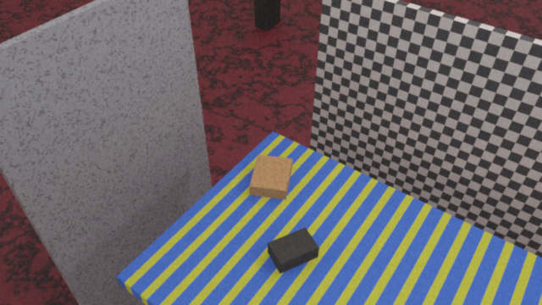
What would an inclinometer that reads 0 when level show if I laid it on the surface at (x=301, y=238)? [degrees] 0 degrees
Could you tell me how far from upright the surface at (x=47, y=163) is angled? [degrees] 0 degrees
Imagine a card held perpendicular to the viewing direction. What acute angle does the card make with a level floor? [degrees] 46 degrees
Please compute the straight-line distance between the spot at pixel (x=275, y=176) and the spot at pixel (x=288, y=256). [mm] 211 millimetres
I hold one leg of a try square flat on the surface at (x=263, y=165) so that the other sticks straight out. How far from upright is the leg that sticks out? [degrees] 0 degrees
